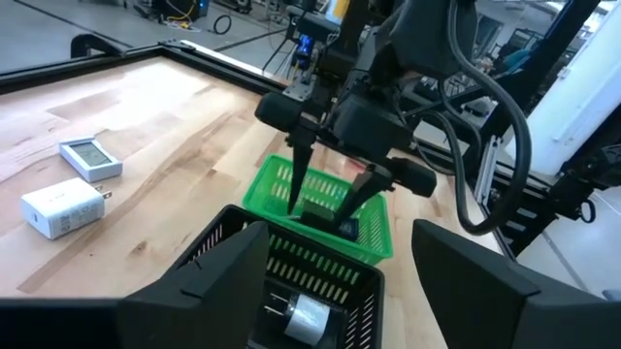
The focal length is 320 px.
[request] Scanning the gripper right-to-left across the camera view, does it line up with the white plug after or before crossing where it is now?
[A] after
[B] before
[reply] [A]
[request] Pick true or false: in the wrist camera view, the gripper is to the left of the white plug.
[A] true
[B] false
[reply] [B]
